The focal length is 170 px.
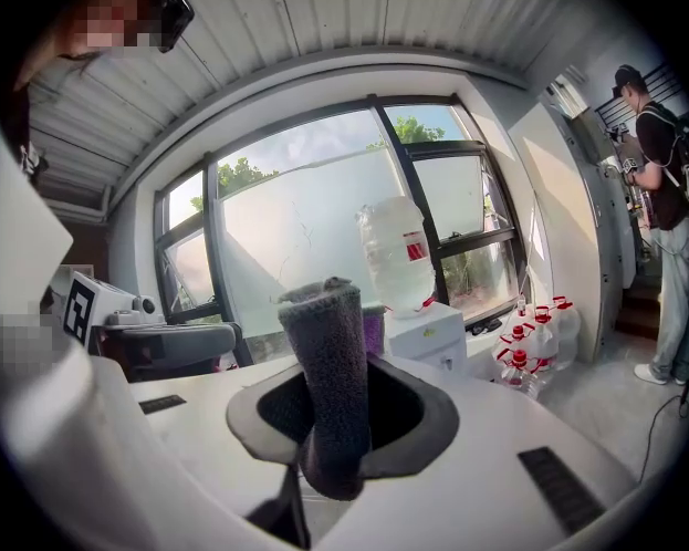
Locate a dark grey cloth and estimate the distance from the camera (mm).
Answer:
(331, 374), 68 mm

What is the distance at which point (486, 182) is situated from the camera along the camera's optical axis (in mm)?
1151

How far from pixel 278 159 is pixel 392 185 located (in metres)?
0.996

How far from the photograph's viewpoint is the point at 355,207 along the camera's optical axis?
1214mm

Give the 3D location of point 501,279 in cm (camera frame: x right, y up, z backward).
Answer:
(153.2, -4.3, -128.4)

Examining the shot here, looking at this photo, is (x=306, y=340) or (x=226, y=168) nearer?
(x=306, y=340)

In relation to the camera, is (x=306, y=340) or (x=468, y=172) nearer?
(x=306, y=340)

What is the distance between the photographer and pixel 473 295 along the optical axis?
131.0 cm

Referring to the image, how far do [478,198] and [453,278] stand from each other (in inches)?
29.60

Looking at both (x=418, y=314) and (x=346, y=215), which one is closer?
(x=418, y=314)

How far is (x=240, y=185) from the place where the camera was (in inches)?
49.75

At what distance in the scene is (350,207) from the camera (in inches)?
47.88

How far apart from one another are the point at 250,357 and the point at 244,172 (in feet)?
5.547

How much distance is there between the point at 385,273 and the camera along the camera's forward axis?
60.7cm

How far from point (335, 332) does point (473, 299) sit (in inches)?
68.14

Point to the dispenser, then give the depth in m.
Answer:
(427,332), 0.543 m

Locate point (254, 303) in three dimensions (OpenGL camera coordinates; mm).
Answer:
(-754, -239, -1309)

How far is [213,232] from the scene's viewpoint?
1.232m

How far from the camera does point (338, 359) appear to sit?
0.068 m
